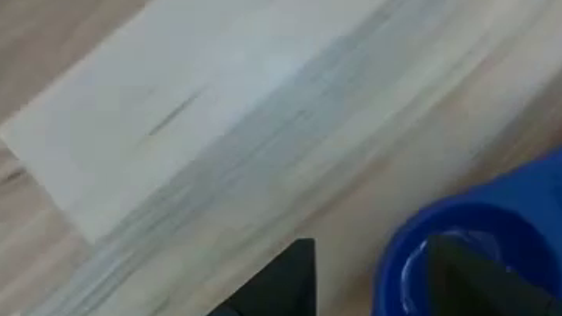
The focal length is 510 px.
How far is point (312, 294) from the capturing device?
8.7cm

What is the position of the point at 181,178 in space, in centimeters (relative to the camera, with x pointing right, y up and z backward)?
(-2.7, -0.6, -13.9)

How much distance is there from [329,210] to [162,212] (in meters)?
0.045

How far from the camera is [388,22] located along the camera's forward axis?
0.143m

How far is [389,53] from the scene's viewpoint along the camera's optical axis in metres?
0.143

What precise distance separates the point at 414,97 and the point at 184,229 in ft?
0.243

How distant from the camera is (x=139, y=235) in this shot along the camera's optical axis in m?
0.138

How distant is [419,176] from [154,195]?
73mm

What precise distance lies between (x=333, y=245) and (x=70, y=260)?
70 millimetres

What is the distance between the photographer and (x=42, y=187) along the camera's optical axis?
0.454ft

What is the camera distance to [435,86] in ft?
0.466

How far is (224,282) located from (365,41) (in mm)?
78

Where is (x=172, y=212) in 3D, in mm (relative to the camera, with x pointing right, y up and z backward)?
(-29, -15, -139)

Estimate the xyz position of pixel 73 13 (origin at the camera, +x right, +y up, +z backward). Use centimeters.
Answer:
(-5.5, 3.9, -14.1)

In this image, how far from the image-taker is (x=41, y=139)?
0.456 ft

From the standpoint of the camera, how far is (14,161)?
0.455 ft

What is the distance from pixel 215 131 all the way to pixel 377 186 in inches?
1.86

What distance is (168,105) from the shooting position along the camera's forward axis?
0.140 meters
